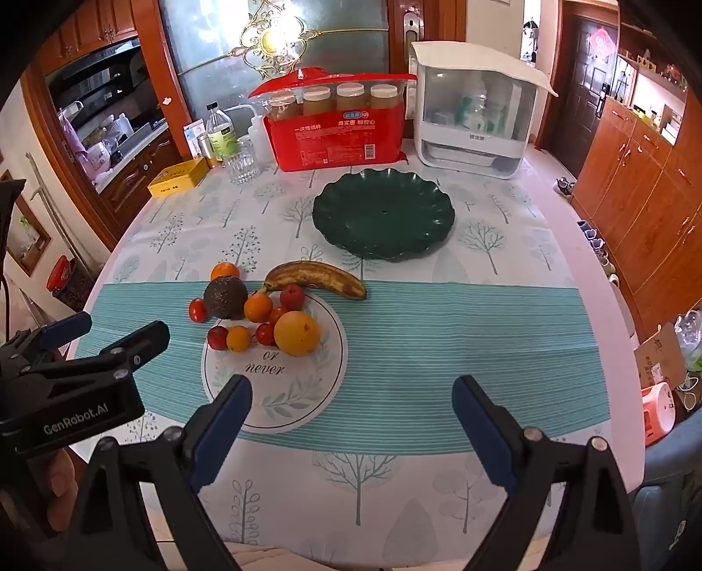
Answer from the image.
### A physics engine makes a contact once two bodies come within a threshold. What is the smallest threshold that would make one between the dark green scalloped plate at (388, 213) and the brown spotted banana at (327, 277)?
0.048 m.

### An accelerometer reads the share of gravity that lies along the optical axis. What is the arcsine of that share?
54 deg.

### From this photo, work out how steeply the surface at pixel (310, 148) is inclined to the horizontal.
82 deg.

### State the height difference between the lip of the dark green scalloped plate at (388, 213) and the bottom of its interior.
0.017 m.

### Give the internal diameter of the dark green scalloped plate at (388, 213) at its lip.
0.221 m.

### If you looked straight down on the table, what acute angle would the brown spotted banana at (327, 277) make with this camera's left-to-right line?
9 deg.

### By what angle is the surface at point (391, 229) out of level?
2 deg.

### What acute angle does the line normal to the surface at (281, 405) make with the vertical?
3 deg.

